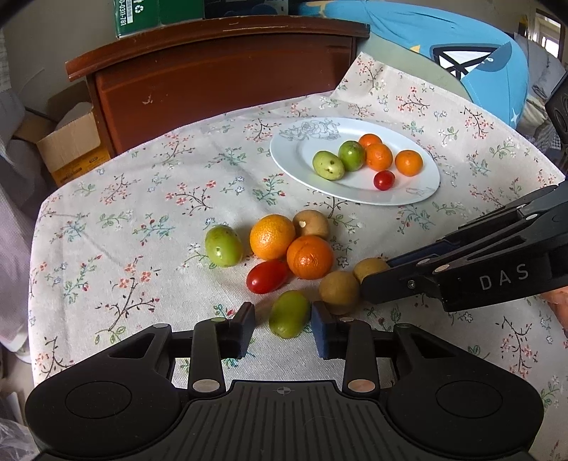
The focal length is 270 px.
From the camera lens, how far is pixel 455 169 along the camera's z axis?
0.976ft

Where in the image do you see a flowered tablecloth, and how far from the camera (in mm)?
[124, 199], 252 mm

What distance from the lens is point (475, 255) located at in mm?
86

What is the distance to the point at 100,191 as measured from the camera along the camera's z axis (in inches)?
10.33

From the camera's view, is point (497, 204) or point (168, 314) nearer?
point (168, 314)

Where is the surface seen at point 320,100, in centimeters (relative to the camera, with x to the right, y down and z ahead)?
(6.2, -25.0, 40.8)

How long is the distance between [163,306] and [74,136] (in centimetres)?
39.4

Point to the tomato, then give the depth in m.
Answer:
(267, 277), 0.173 m

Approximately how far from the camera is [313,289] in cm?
17.9

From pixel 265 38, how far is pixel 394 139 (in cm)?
23.9

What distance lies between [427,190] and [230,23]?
0.32 metres

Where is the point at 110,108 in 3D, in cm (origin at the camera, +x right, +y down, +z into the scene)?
(-22.5, -17.7, 25.4)

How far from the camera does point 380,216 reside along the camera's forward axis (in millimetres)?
231

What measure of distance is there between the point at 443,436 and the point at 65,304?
250 millimetres

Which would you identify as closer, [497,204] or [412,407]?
[412,407]

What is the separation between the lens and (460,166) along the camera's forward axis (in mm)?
304

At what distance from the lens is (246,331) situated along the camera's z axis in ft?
0.39

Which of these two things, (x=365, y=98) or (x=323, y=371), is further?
(x=365, y=98)

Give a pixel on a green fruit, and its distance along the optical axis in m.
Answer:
[288, 314], 0.151 m

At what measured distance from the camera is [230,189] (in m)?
0.26
